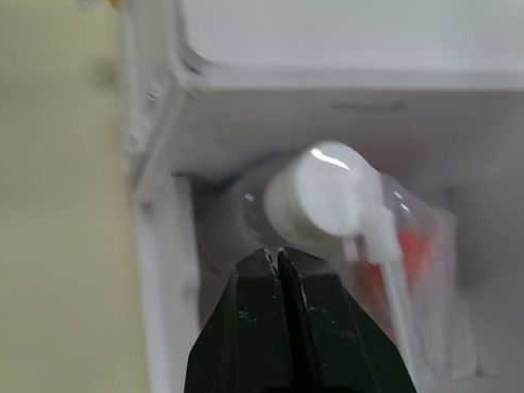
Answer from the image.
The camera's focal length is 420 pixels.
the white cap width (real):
3.1 centimetres.
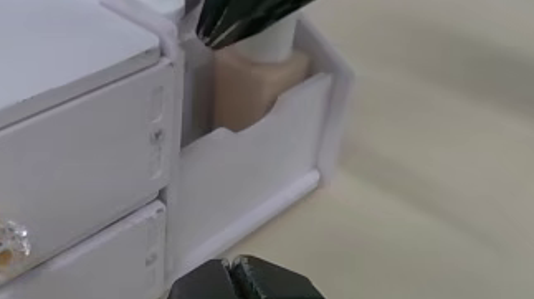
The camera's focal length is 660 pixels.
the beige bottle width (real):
3.2 centimetres.
